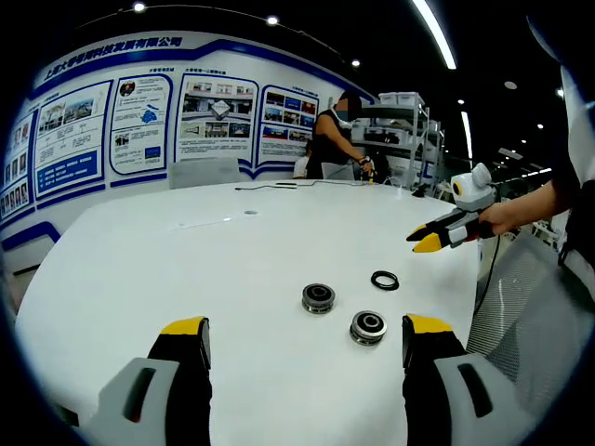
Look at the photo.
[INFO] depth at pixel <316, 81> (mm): 2383
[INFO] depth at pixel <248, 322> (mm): 202
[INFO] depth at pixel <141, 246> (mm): 316
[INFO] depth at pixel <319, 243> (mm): 420
